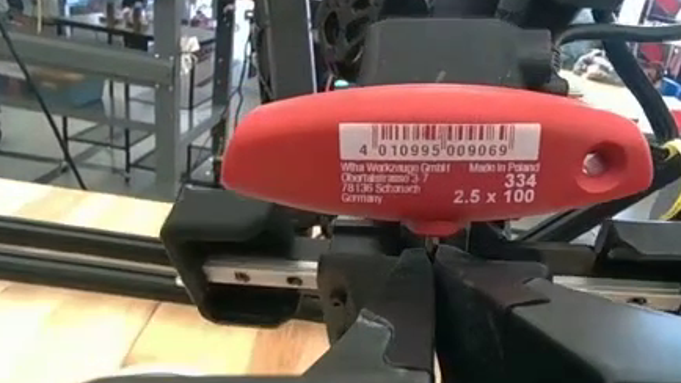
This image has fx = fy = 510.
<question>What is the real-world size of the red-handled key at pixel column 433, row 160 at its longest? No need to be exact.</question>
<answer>about 8 centimeters</answer>
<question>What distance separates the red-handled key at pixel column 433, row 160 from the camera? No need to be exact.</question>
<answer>about 9 centimeters</answer>
